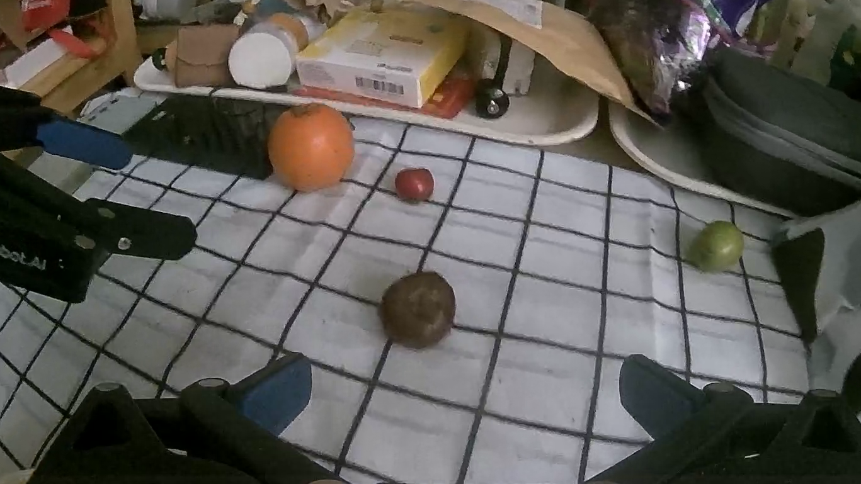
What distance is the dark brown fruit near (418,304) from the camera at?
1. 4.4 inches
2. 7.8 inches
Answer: 2
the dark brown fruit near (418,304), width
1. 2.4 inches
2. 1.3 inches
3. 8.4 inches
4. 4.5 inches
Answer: 2
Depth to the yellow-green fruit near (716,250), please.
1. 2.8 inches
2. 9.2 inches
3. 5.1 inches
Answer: 2
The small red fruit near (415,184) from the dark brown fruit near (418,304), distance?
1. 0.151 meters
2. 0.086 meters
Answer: 2
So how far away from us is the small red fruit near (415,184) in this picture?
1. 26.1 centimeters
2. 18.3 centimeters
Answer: 1
